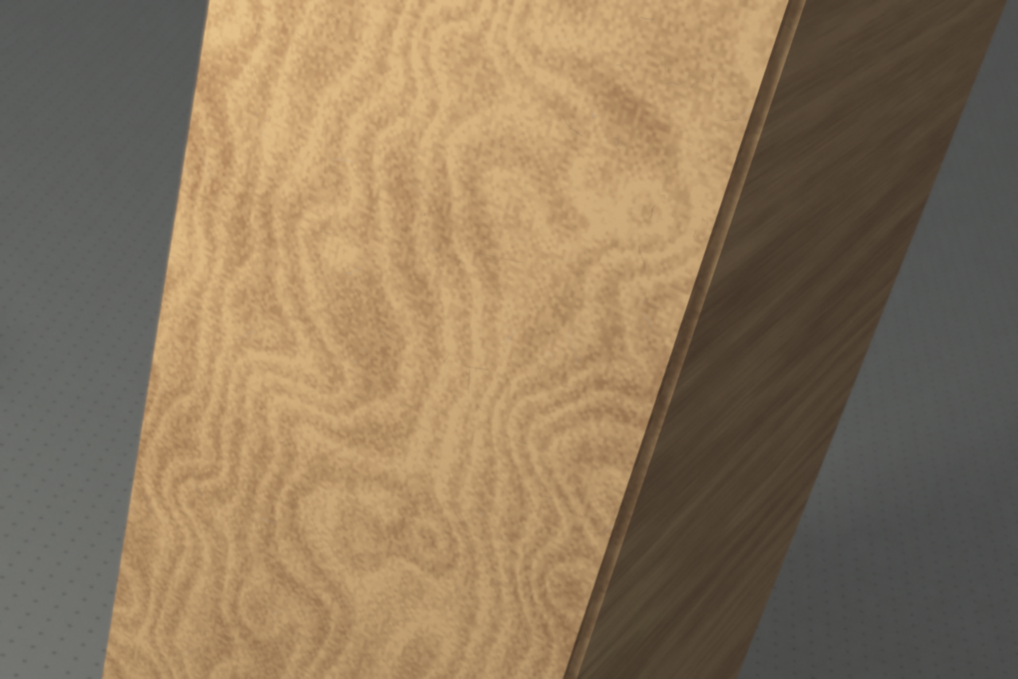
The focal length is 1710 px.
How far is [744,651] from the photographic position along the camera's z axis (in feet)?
2.83

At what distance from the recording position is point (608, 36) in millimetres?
477

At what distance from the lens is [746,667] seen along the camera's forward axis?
1.06m

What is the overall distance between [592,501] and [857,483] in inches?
31.23

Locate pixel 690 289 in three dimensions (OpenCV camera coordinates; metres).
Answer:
(0.052, -0.015, 0.491)

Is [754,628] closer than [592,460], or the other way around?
[592,460]

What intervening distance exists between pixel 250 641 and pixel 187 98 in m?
1.04

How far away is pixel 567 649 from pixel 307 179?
0.17 meters

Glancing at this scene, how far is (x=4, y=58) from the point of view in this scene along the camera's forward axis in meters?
1.58

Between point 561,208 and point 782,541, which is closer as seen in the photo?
point 561,208

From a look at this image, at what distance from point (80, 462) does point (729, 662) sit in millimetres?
460

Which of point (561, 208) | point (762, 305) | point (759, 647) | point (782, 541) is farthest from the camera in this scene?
point (759, 647)

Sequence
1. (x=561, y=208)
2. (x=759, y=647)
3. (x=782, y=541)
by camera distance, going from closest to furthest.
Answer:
(x=561, y=208) < (x=782, y=541) < (x=759, y=647)

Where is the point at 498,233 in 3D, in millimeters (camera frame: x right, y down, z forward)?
(-3, -32, 517)

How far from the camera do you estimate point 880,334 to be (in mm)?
1517

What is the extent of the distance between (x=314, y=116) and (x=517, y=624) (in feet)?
0.59

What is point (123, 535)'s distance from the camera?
1.03m

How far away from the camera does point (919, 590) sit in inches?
46.59

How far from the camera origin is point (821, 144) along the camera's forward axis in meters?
0.53

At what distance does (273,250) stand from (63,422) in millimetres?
597

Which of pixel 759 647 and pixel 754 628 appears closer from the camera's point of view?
pixel 754 628

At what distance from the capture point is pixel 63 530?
102.1 centimetres

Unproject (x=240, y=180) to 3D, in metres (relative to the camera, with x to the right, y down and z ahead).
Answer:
(-0.088, -0.052, 0.561)
